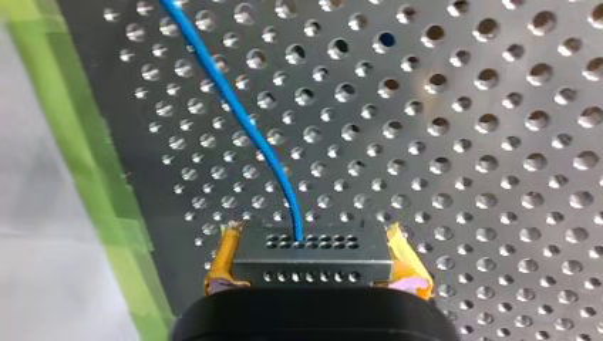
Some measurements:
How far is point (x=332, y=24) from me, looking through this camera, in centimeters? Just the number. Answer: 18.6
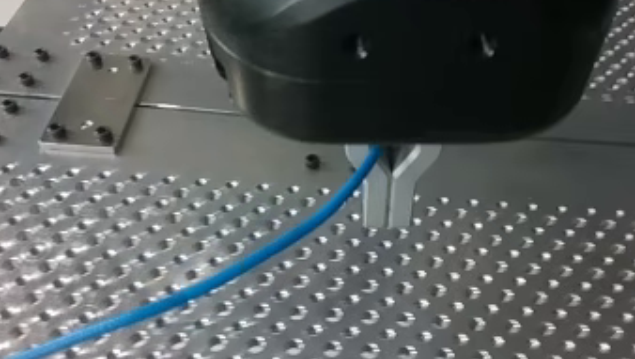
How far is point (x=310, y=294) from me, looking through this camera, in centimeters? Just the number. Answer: 32.2
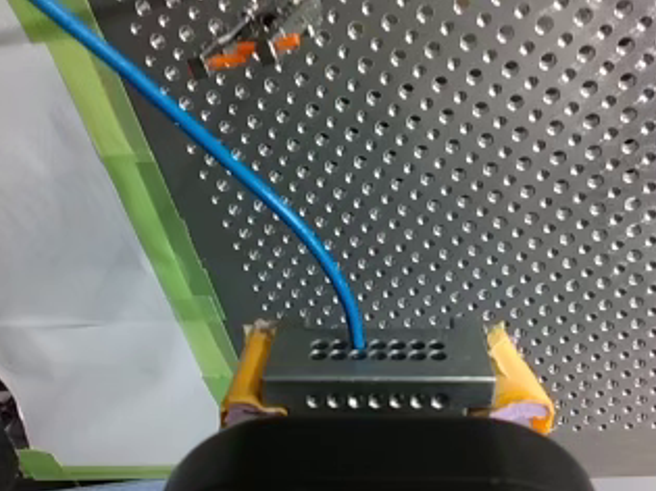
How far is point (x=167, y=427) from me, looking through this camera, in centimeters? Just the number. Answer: 63.0
